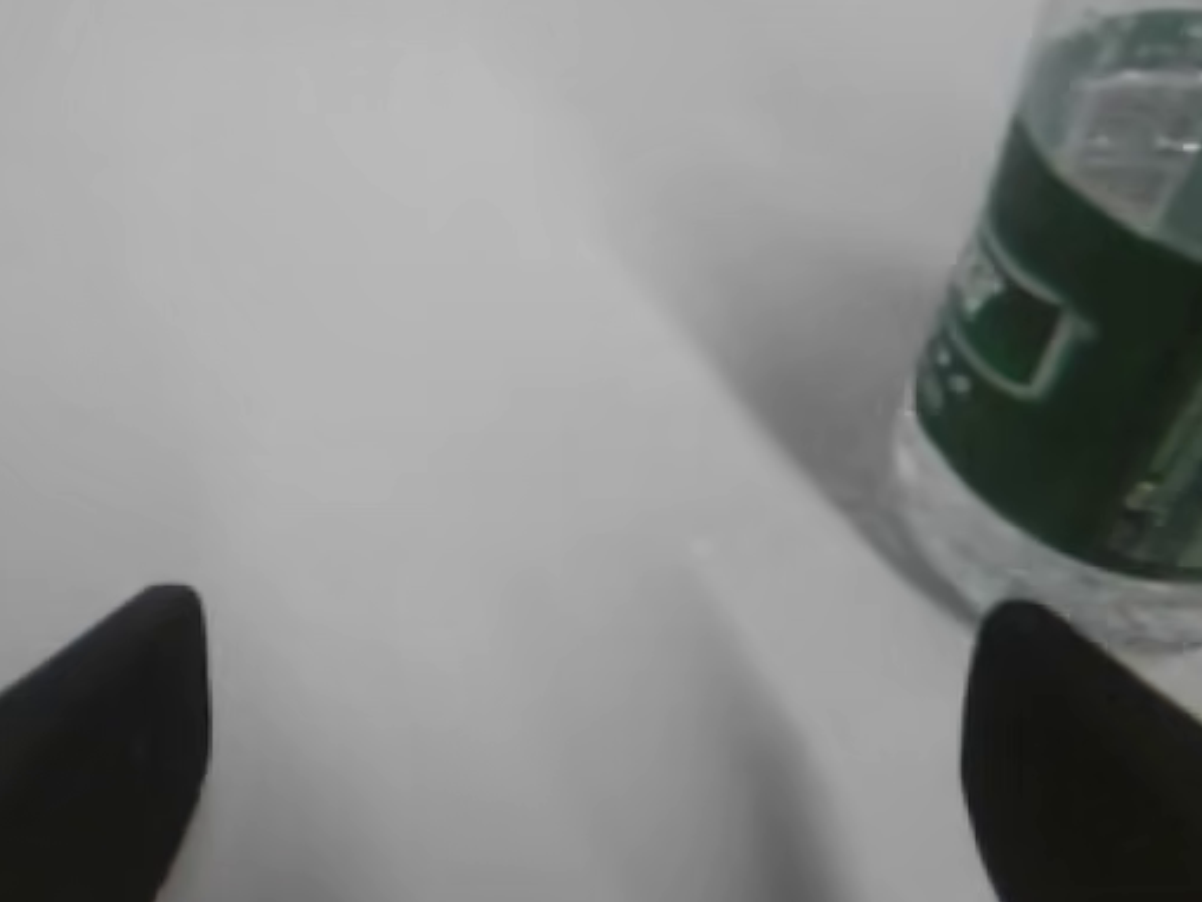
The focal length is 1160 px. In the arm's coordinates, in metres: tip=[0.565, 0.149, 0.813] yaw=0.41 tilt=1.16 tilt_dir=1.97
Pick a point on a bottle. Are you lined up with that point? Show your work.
Bottle: pixel (1122, 497)
Going straight down, the gripper lands at: (584, 835)
Error right in the picture ≈ 0.066 m
Error up in the picture ≈ 0.026 m
Picture right, in the arm's axes = (cos(yaw), sin(yaw)) = (cos(0.41), sin(0.41)) = (0.917, 0.399)
Picture up, in the arm's axes = (-sin(yaw), cos(yaw)) = (-0.399, 0.917)
Move = error right * picture right + error up * picture up = 0.066 * (0.917, 0.399) + 0.026 * (-0.399, 0.917) = (0.050, 0.050) m
New position = tip + move = (0.565, 0.149) + (0.050, 0.050) = (0.615, 0.199) m
Length of the move = sqrt(0.050^2 + 0.050^2) = 0.071 m
Lined up (within 0.02 m)? 0.071 >= 0.02, so no
